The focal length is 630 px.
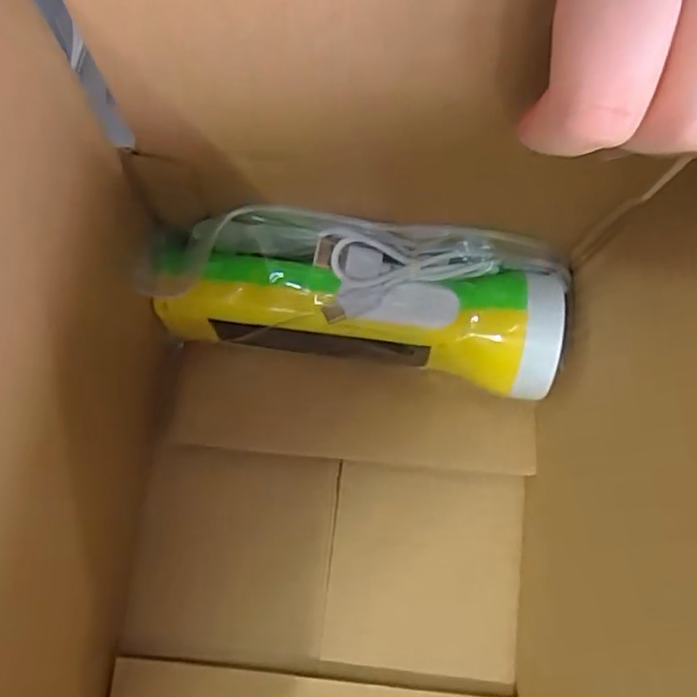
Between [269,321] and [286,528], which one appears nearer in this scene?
[269,321]

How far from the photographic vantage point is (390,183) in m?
0.208

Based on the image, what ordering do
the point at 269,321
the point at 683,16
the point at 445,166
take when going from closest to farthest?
the point at 683,16, the point at 445,166, the point at 269,321

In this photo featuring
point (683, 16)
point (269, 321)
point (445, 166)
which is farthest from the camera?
point (269, 321)

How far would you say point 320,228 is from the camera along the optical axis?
0.244 m

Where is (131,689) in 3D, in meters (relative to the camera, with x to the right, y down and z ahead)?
(-0.088, 0.139, 0.258)

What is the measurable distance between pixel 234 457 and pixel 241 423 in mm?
16

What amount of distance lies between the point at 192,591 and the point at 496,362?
0.530ft

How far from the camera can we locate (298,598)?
278 millimetres

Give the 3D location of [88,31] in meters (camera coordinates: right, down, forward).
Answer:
(-0.062, -0.076, 0.152)

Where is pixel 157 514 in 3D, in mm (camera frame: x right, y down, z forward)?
(-84, 72, 278)

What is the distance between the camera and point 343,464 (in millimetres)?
293

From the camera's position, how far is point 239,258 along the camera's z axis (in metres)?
0.263

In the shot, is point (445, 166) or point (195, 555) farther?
point (195, 555)

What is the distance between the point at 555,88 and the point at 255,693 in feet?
0.824

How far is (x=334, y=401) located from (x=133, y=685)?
14.4 centimetres

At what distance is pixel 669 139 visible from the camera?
4.69 inches

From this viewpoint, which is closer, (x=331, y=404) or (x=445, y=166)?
(x=445, y=166)

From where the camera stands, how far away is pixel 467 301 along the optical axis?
25.3cm

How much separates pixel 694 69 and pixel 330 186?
0.123 metres

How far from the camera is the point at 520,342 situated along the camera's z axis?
0.245m

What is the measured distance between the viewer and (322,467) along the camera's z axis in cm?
29.3
